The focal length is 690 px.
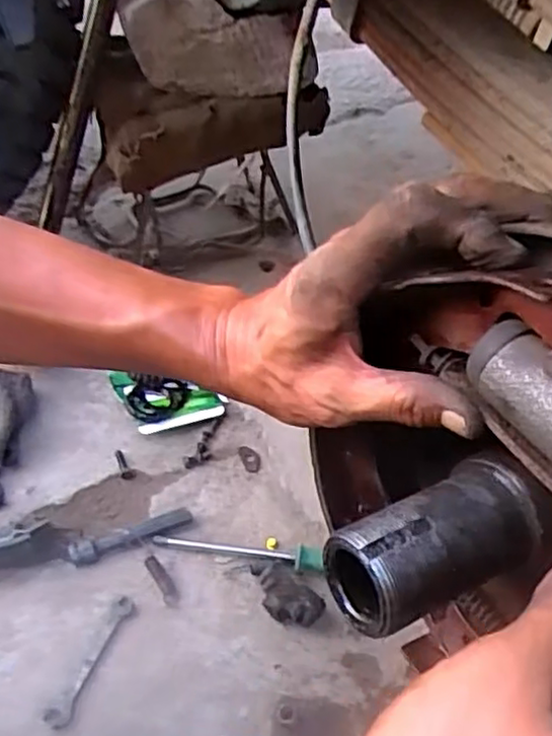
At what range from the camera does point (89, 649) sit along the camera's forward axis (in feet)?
2.099

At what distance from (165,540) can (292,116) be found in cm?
44.0

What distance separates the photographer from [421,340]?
290mm

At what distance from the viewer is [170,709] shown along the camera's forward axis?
610 millimetres

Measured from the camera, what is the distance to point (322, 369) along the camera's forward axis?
300mm

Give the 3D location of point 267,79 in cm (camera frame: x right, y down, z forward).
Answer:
(-1.0, -34.5, 86.6)

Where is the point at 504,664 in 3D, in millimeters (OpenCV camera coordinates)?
(64, 83, 185)

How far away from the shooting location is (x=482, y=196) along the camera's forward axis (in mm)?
282

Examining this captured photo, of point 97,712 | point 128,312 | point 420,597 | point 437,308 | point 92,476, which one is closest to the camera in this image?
point 420,597

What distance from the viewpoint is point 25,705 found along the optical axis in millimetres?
601

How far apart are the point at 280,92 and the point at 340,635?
64.0 cm

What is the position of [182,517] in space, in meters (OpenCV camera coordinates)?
(-0.101, 0.163, 0.735)

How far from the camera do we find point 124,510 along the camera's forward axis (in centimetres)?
75.6

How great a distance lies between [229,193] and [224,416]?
0.440 meters

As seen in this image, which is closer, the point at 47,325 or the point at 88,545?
the point at 47,325

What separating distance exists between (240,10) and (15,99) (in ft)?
0.881

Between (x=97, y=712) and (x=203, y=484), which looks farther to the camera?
(x=203, y=484)

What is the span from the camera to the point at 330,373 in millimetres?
299

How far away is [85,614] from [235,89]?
0.629 metres

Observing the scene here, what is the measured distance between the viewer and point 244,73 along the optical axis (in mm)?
856

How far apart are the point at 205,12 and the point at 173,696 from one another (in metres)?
0.729

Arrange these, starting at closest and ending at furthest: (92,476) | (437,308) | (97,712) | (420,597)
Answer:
(420,597), (437,308), (97,712), (92,476)

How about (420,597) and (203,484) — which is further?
(203,484)
